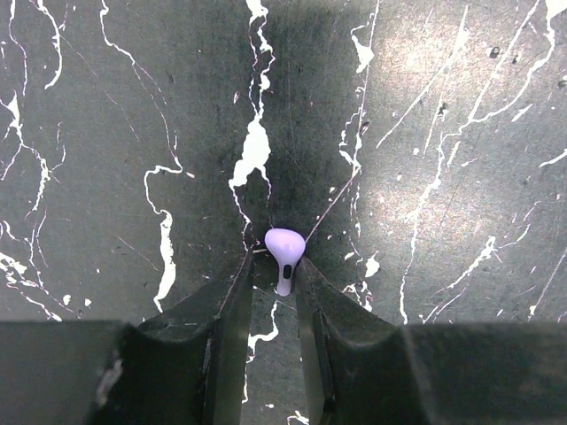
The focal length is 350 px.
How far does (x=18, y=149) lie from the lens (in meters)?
0.150

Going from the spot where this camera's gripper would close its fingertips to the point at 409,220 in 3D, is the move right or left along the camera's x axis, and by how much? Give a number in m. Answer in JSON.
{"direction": "right", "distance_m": 0.054}

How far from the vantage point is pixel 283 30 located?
0.118 m

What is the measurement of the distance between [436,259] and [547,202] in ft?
0.146

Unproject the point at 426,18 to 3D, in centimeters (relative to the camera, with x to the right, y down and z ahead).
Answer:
(4.8, -6.3, 11.0)

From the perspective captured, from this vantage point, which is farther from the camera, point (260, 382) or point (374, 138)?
point (260, 382)

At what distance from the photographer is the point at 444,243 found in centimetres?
13.9

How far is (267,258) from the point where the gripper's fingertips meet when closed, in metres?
0.004

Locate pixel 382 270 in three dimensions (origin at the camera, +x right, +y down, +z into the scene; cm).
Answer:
(4.5, 2.4, 14.7)

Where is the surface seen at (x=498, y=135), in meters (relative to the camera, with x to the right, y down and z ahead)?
(0.078, -0.028, 0.120)

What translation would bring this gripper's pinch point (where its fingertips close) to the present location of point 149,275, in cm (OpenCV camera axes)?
(-5.9, 1.0, 1.7)

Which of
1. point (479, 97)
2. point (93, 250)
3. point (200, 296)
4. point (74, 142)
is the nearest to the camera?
point (200, 296)

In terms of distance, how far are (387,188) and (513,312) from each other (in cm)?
7.9

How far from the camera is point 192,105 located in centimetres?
13.2

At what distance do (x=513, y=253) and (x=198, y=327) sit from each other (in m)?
0.128

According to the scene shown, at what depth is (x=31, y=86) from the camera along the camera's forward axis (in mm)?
138

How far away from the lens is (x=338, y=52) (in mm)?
118

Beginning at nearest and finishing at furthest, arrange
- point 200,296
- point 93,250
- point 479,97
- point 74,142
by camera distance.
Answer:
point 200,296 < point 479,97 < point 74,142 < point 93,250

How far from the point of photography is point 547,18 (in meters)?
0.106

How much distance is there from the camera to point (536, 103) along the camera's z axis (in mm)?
115

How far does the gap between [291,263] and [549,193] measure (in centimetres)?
10.0

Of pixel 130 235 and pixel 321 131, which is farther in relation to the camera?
pixel 130 235

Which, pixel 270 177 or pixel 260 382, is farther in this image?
pixel 260 382

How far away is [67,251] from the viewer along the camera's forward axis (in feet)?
0.549

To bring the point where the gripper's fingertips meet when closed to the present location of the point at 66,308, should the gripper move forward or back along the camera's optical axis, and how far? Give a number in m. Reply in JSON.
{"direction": "forward", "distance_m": 0.033}

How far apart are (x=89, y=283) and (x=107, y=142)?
7.6cm

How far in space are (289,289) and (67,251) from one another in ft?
0.358
